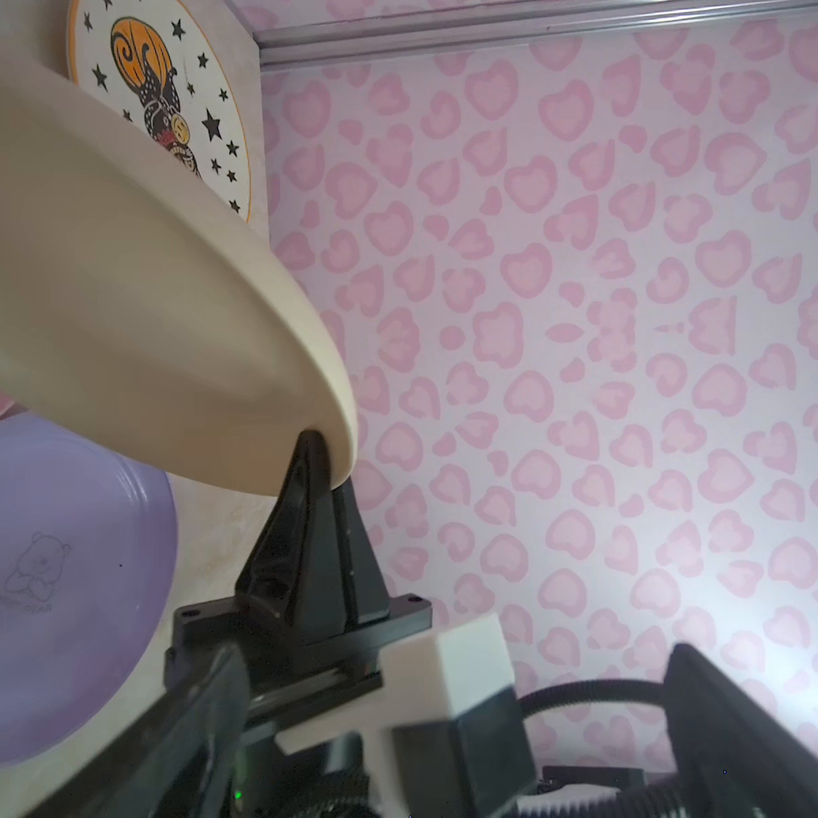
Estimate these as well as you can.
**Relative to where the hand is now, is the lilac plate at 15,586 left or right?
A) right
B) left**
B)

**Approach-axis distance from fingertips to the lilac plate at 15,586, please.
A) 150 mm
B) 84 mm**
A)

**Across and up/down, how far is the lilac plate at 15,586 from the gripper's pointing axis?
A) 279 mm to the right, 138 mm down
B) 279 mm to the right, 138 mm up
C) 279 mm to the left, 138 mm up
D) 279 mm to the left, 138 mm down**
D)

